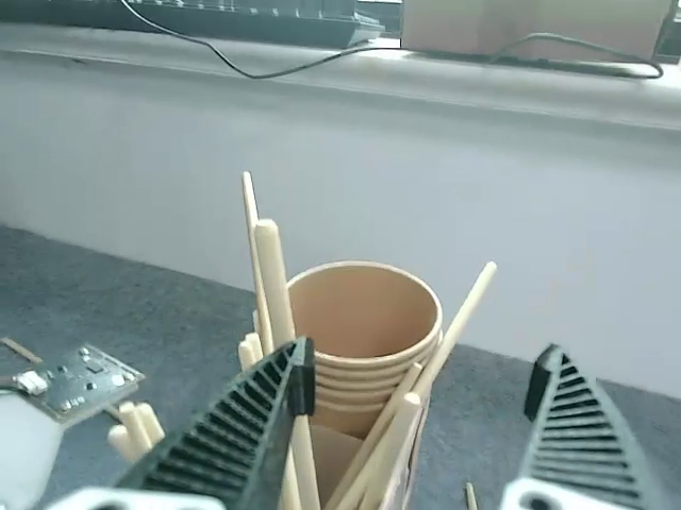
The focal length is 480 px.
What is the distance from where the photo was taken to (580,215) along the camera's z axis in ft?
1.299

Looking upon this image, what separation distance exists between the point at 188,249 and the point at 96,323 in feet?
0.427

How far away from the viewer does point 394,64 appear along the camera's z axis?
14.80 inches

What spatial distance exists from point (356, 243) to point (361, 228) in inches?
0.70

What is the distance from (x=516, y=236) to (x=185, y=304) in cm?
34.5

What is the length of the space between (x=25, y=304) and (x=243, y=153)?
278 millimetres

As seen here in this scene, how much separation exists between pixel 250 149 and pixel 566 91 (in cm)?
29.0

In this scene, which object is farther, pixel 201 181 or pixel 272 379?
pixel 201 181

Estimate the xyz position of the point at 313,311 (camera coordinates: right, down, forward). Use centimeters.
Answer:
(-2.1, 2.9, 24.4)

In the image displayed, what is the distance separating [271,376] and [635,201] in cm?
36.4

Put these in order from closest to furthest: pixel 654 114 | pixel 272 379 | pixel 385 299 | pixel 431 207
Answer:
pixel 272 379, pixel 385 299, pixel 654 114, pixel 431 207

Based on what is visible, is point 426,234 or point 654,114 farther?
point 426,234

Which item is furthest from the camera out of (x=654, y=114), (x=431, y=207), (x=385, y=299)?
(x=431, y=207)

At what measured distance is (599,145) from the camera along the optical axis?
36.8 centimetres

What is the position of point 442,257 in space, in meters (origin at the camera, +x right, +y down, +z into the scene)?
(0.084, 0.002, 0.457)

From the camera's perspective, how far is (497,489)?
344 mm

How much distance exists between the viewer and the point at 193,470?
0.080m

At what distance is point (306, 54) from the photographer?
402 millimetres

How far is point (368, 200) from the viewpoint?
45.9 cm

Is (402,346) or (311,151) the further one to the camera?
(311,151)

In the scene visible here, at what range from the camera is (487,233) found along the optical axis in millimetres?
431

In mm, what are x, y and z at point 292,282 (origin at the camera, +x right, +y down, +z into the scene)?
(-29, 13, 227)

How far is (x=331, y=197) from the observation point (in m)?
0.471
